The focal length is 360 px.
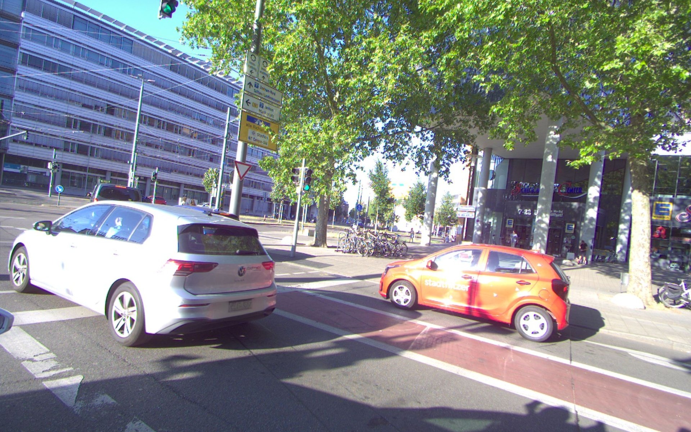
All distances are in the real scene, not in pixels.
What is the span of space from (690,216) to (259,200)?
65.8 m

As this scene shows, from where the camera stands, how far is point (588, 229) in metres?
27.3

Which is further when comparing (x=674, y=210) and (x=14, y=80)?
(x=14, y=80)

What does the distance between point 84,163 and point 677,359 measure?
64.2 metres

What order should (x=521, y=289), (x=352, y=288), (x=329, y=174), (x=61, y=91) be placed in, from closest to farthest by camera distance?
(x=521, y=289), (x=352, y=288), (x=329, y=174), (x=61, y=91)

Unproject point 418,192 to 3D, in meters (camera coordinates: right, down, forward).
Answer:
(8.87, -4.02, 44.40)

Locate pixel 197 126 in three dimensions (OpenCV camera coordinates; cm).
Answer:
(-2756, -1753, 6520)

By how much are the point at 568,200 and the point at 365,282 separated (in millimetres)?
33064

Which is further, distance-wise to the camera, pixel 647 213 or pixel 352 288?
pixel 647 213

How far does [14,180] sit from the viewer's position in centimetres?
4799

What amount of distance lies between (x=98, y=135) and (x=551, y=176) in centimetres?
5926

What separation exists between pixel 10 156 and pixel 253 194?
39.4m

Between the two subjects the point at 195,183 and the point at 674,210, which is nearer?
the point at 674,210

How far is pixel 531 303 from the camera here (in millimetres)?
6039

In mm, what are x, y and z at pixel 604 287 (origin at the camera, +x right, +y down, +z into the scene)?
(11442, 2641, 15768)

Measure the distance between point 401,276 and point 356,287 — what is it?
201 centimetres

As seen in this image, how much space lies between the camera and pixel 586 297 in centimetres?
1153

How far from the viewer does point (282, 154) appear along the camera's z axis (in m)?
16.5

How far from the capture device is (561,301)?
19.2ft

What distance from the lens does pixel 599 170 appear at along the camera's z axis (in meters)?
27.1

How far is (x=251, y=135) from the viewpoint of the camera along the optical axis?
48.4 ft

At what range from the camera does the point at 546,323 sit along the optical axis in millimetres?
5916

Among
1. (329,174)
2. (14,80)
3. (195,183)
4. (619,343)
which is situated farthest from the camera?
(195,183)
